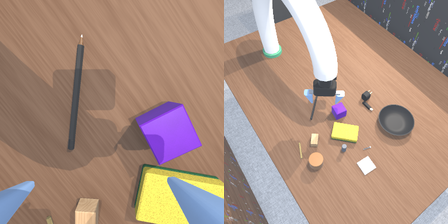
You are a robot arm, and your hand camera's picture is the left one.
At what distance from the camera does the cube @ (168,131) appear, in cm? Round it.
The camera is 13 centimeters from the cube @ (168,131).
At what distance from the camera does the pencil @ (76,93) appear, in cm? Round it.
The camera is 17 centimeters from the pencil @ (76,93).
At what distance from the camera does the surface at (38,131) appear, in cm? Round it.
The camera is 19 centimeters from the surface at (38,131).
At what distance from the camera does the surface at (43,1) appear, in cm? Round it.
The camera is 17 centimeters from the surface at (43,1).
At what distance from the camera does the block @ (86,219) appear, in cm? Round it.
The camera is 18 centimeters from the block @ (86,219).
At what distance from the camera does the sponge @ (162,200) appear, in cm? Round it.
The camera is 17 centimeters from the sponge @ (162,200).
